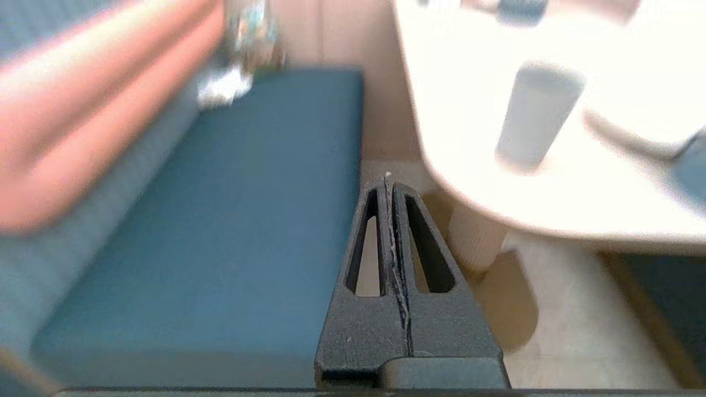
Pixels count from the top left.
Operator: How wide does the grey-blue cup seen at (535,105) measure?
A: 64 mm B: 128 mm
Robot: A
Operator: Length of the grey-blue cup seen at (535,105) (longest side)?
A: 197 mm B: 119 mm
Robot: B
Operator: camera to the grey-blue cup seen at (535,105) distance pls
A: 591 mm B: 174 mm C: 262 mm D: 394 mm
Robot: D
